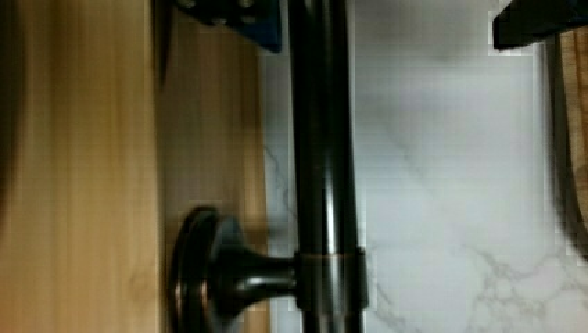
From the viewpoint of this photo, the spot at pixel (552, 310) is 21.6 cm away.
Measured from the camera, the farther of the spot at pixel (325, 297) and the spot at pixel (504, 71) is the spot at pixel (504, 71).
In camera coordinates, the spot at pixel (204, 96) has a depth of 16.8 cm.
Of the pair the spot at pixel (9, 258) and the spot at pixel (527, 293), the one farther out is the spot at pixel (527, 293).
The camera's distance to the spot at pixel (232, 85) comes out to 20.1 cm.
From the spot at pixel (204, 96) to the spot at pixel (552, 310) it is 19.9 cm.
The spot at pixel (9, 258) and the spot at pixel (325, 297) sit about 9.3 cm from each other.
